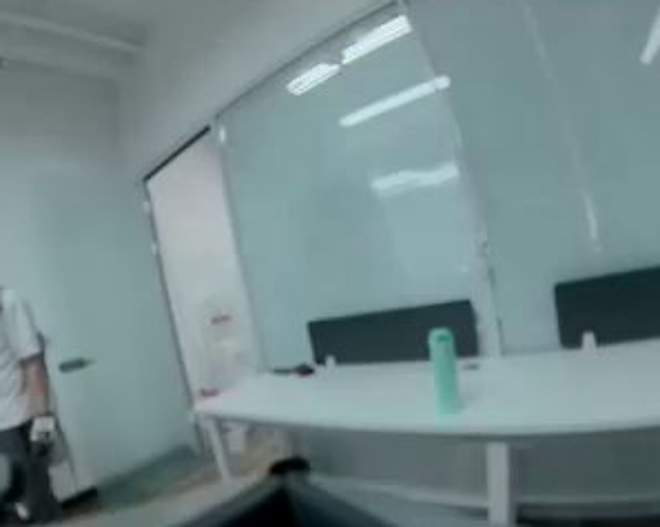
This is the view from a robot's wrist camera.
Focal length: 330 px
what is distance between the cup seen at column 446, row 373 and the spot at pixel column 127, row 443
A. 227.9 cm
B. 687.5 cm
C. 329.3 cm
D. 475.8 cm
A
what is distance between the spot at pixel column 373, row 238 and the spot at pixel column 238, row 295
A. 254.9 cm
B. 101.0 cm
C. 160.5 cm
B
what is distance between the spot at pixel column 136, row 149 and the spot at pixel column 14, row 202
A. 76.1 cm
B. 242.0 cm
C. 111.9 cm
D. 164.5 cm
C
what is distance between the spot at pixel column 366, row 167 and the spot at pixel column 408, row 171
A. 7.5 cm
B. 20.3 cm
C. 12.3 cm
B
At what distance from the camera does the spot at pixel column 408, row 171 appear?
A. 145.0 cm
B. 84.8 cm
A
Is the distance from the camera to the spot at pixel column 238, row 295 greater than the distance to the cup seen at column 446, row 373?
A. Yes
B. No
A
